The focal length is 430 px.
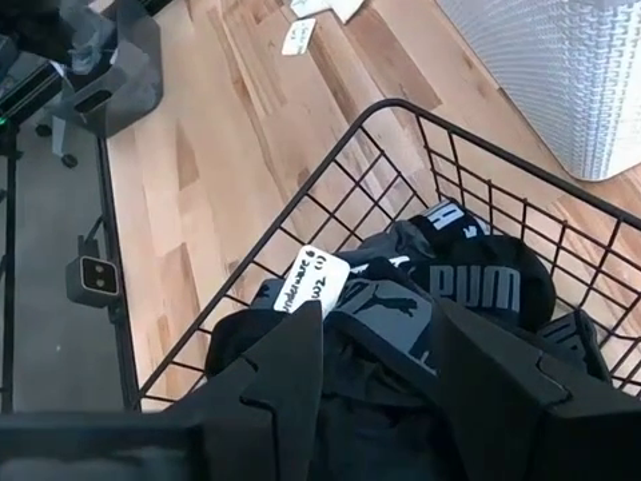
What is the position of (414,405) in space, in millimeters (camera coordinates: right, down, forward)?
(47, 82, 211)

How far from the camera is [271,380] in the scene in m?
0.07

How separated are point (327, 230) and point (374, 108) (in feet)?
0.50

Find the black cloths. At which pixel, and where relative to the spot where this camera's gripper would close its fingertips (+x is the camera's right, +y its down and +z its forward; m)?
(468, 289), offset (0.071, 0.010, 0.144)

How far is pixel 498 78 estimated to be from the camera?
0.36 meters

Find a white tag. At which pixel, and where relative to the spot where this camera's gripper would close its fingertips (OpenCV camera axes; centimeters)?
(311,279), offset (-2.2, 0.6, 16.9)

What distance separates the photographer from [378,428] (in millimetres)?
208

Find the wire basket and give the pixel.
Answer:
(347, 174)

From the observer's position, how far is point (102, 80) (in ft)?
1.83

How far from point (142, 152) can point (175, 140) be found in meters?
0.06

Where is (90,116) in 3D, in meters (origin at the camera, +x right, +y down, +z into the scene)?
(-0.313, -0.168, 0.601)

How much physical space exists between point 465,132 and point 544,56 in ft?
0.18

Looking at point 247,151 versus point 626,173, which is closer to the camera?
point 626,173

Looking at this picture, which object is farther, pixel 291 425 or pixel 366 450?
pixel 366 450

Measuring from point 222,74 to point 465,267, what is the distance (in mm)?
437

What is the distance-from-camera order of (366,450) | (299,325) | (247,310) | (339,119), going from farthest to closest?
(339,119), (247,310), (366,450), (299,325)

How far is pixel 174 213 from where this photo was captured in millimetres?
514

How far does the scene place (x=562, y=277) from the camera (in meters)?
0.30

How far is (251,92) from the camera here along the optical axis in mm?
524

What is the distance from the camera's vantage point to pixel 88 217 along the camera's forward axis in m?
2.12
